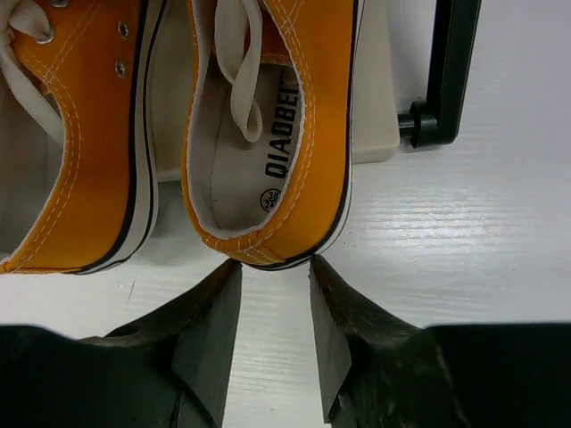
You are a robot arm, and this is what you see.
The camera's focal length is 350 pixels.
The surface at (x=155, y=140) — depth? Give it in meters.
0.202 meters
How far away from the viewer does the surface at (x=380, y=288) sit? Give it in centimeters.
20.9 centimeters
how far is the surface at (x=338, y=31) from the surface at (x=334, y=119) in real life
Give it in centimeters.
3.6 centimeters
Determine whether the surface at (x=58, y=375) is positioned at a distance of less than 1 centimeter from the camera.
nope
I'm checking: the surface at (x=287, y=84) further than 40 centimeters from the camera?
nope
